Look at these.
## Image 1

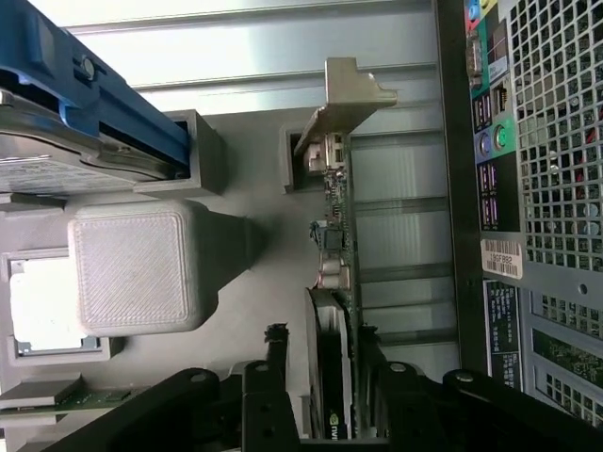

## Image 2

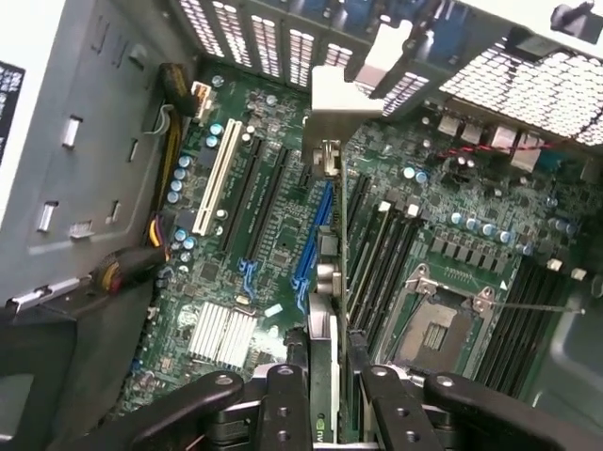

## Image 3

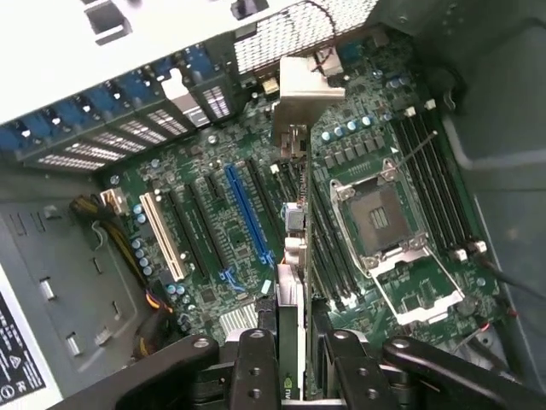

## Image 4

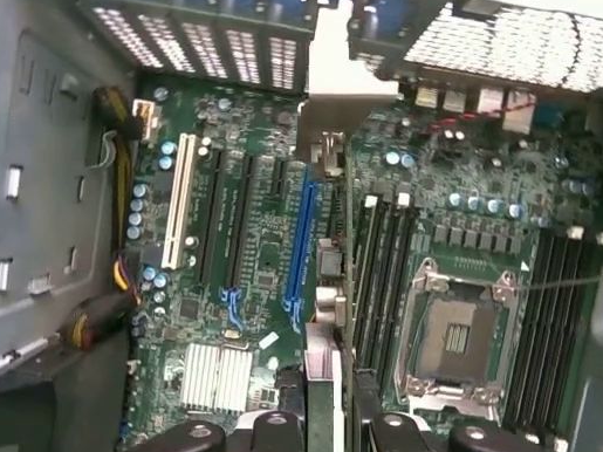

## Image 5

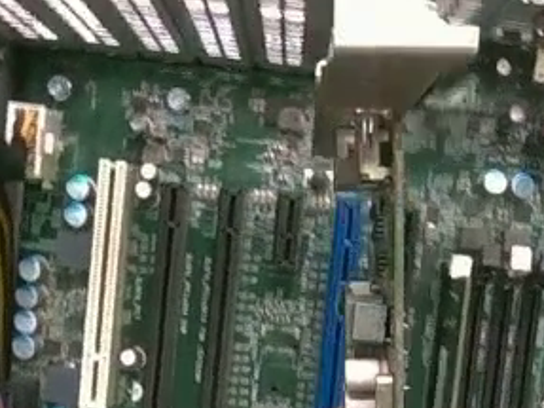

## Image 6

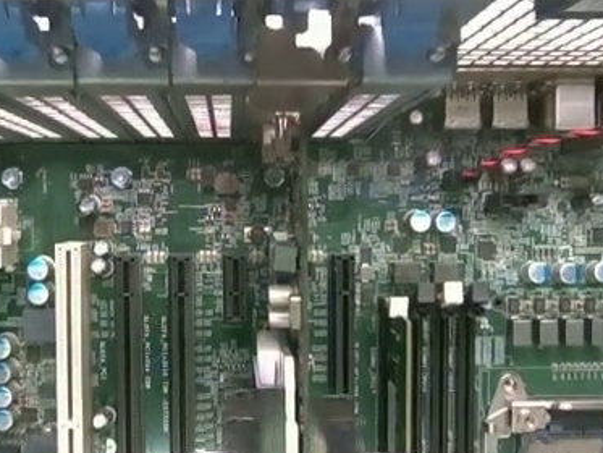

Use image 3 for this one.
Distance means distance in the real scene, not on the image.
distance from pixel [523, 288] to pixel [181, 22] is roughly 32.1 centimetres
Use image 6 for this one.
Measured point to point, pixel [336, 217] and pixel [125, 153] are 8.5 centimetres apart.
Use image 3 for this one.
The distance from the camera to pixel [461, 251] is 31.4 centimetres.
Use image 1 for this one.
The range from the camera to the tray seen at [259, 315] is 21.8 centimetres.
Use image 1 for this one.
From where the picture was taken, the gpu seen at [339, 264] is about 14.8 centimetres away.
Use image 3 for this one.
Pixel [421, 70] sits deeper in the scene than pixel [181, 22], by 15.4 centimetres.
